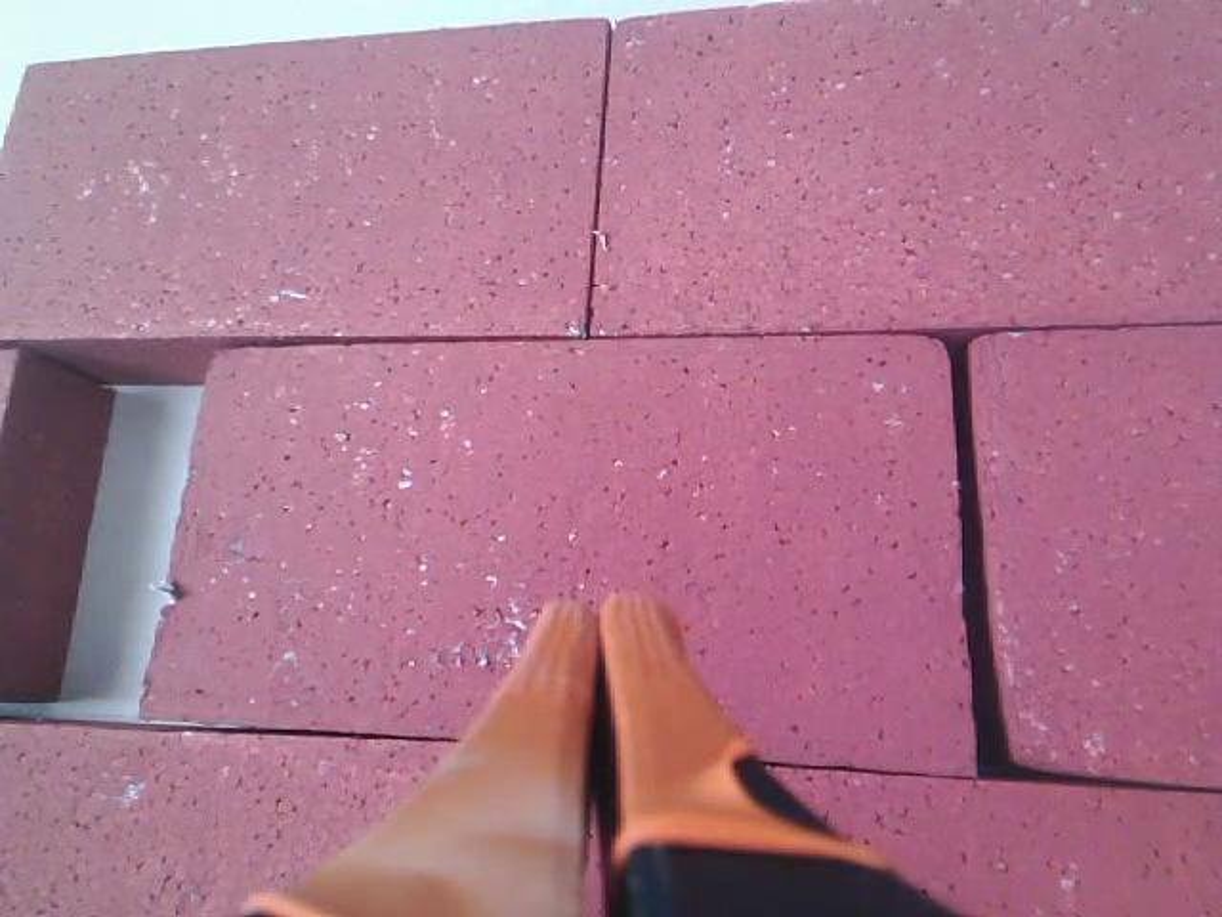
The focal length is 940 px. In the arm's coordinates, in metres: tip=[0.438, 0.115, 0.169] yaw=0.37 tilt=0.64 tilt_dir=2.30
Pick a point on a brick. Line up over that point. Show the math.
Brick: at (1096, 421)
Going straight down, the gripper lands at: (726, 661)
Offset right in the picture ~ 0.099 m
Offset up in the picture ~ 0.065 m
Picture right, in the arm's axes = (cos(yaw), sin(yaw)) = (cos(0.37), sin(0.37)) = (0.932, 0.362)
Picture up, in the arm's axes = (-sin(yaw), cos(yaw)) = (-0.362, 0.932)
Move = offset right * picture right + offset up * picture up = 0.099 * (0.932, 0.362) + 0.065 * (-0.362, 0.932) = (0.069, 0.096) m
Goal = tip + move = (0.438, 0.115) + (0.069, 0.096) = (0.507, 0.211) m
Distance to move = sqrt(0.069**2 + 0.096**2) = 0.118 m
Lined up before moving (within 0.02 m)? 0.118 >= 0.02, so no
